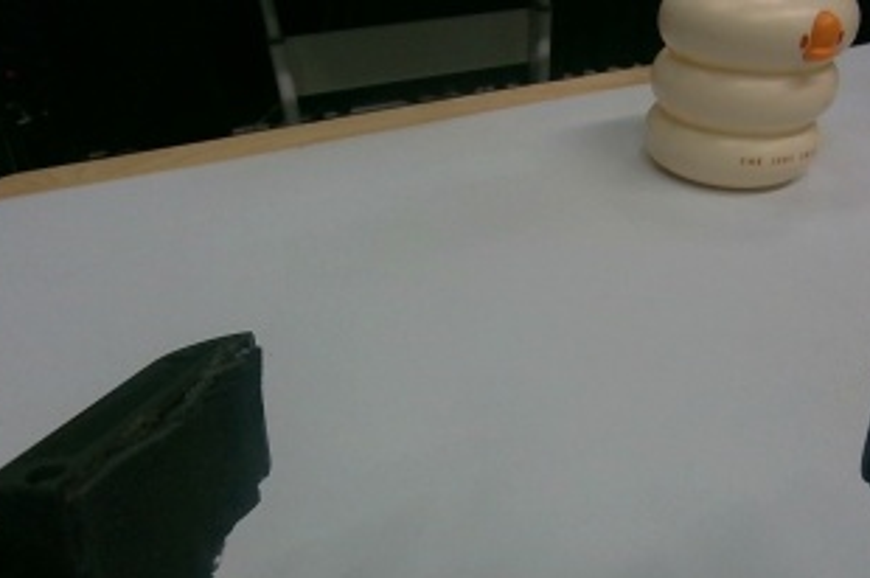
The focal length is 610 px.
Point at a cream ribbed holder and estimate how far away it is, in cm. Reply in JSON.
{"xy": [745, 74], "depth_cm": 31.2}
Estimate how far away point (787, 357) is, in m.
0.24
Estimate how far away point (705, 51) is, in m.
0.31
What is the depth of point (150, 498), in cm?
6.3
